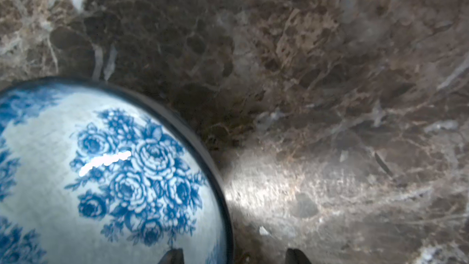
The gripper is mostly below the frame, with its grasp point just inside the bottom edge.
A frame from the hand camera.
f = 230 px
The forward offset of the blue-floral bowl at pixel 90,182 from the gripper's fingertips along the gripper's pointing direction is 4.4 centimeters.
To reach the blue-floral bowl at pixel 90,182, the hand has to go left.
